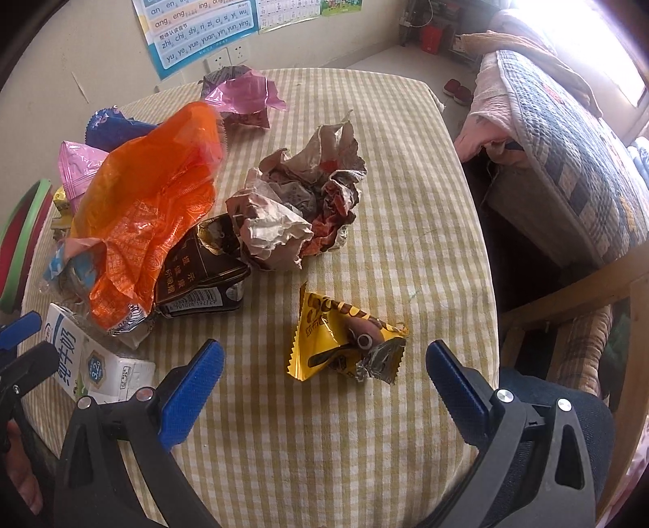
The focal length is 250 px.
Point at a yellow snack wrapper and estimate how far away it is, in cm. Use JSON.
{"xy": [336, 334], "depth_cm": 11.2}
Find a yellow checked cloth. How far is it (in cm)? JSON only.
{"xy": [329, 450], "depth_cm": 11.8}
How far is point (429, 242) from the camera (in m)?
0.164
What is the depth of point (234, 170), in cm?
18.8
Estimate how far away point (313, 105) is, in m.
0.222
